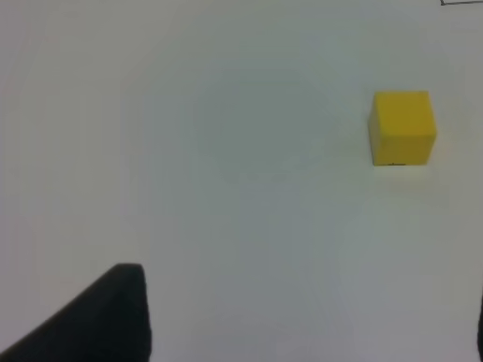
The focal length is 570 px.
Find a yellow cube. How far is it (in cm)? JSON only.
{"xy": [402, 128], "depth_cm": 38.1}
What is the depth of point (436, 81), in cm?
45.8
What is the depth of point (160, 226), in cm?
37.9
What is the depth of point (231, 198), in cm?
39.2
